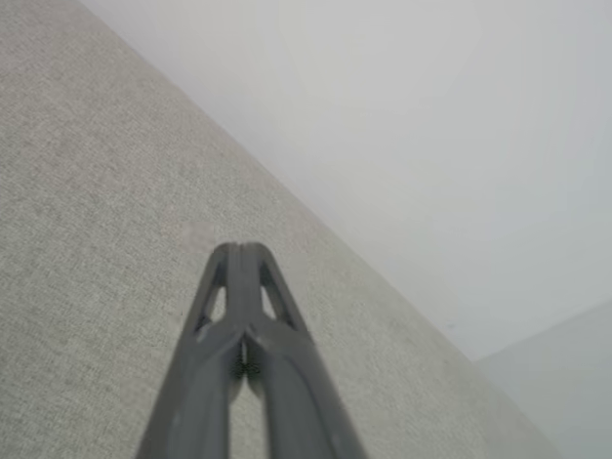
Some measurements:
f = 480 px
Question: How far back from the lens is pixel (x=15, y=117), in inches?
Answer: about 8.9in

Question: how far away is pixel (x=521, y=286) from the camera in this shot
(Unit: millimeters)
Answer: about 811mm

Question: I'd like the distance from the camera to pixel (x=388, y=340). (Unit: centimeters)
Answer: about 41.0cm

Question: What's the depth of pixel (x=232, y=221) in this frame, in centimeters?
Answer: about 32.4cm

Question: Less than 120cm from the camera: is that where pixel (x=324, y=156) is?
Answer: yes

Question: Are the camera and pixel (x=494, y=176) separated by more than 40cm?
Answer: yes

